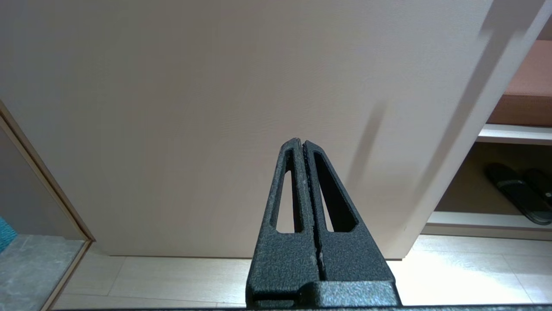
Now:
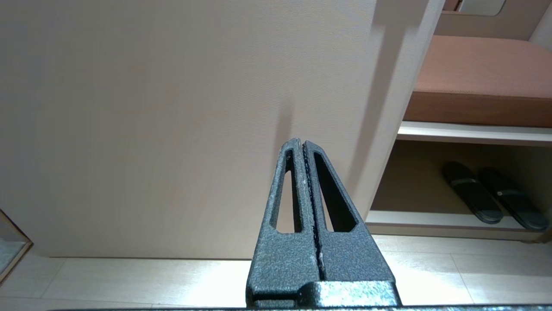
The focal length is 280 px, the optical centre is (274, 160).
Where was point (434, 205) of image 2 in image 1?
[482, 206]
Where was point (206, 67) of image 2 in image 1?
[310, 70]
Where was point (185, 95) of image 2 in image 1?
[282, 97]
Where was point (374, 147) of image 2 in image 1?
[454, 149]
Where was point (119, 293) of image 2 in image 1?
[182, 292]
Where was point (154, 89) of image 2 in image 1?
[253, 90]
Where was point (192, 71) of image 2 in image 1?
[294, 73]
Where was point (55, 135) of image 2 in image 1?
[144, 136]
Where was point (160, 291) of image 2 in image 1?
[222, 290]
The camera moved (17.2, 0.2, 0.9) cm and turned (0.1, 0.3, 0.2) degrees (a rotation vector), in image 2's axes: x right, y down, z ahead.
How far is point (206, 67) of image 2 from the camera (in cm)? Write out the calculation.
In image 1: (310, 70)
Lens distortion: small
Corrected for the turn = (310, 70) rotated by (-0.1, -0.3, -0.2) degrees = (308, 70)
Shift in x = 308 - 206 = 102 px
Pixels from centre = 308 - 274 = 34 px
Depth = (focal length × move right - pixels from centre × move ahead) / shift = (280 × 17.2 - 34 × 0.9) / 102 = (4816 - 30.6) / 102 = 4785.4 / 102 = 46.9 cm
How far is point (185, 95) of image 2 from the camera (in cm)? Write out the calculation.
In image 1: (282, 97)
Lens distortion: small
Corrected for the turn = (282, 97) rotated by (-0.1, -0.3, -0.2) degrees = (280, 97)
Shift in x = 280 - 185 = 95 px
Pixels from centre = 280 - 274 = 6 px
Depth = (focal length × move right - pixels from centre × move ahead) / shift = (280 × 17.2 - 6 × 0.9) / 95 = (4816 - 5.4) / 95 = 4810.6 / 95 = 50.6 cm
